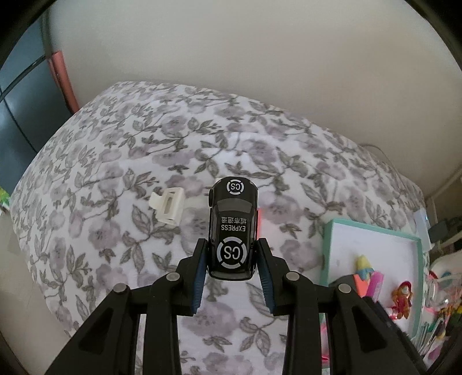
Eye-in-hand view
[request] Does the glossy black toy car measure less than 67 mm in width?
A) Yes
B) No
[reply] A
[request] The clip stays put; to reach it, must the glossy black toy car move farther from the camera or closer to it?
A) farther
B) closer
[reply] A
